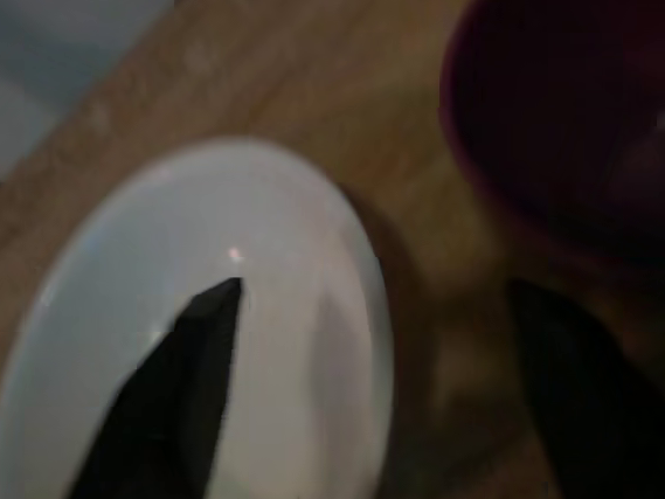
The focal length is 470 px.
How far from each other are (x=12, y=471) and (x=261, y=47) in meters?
0.233

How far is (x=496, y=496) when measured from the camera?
0.402ft

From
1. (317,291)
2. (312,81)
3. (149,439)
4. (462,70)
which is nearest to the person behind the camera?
(149,439)

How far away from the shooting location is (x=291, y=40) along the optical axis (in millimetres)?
258

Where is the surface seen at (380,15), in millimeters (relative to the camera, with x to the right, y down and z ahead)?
(23, -113, 225)

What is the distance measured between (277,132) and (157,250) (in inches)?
3.24

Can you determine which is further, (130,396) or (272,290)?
(272,290)

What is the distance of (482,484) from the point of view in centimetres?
12.5

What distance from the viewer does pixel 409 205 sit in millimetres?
171

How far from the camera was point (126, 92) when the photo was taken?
33.7 centimetres

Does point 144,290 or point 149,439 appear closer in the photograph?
point 149,439

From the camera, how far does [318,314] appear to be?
15.8 cm

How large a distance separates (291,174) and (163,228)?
71mm

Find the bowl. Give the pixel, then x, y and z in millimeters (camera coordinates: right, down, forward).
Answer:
(125, 342), at (-82, 37, 186)

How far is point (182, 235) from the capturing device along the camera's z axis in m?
0.189

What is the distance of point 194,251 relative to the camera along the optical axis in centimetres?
18.9

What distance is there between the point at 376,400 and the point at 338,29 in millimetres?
196

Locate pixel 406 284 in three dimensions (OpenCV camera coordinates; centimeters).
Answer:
(2.4, 1.2, 15.8)
